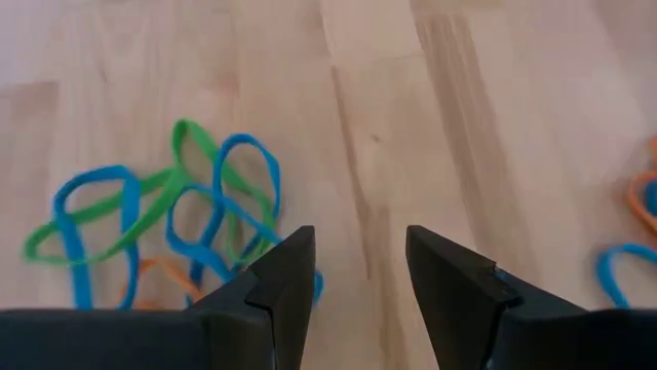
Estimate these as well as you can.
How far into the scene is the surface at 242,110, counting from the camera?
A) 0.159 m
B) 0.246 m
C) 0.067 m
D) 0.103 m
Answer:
A
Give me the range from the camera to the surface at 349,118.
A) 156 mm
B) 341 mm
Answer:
A
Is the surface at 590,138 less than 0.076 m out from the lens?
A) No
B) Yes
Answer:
A
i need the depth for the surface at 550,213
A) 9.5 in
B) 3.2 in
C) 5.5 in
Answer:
C
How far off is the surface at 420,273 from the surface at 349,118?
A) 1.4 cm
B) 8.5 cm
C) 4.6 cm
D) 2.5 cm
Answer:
B
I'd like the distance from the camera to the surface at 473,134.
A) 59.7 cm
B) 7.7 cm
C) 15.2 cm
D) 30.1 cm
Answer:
C
